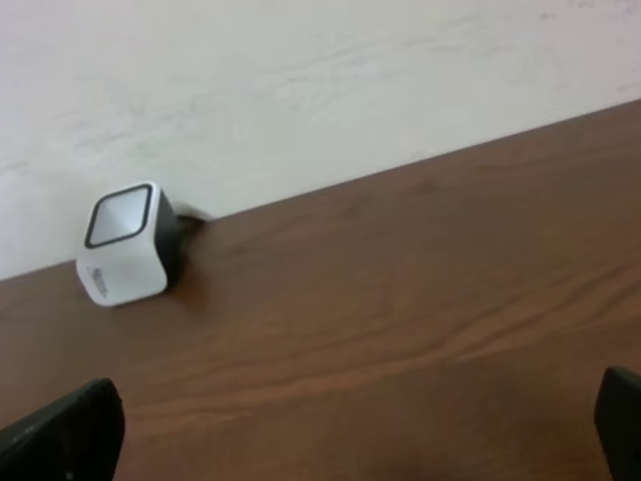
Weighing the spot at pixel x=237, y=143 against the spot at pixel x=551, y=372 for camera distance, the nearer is the spot at pixel x=551, y=372.
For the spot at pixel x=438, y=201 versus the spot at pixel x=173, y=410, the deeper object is the spot at pixel x=438, y=201.
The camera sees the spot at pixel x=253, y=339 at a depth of 15.4 in.
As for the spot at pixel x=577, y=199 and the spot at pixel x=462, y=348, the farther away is the spot at pixel x=577, y=199.
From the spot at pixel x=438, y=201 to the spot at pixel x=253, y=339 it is 9.3 in.
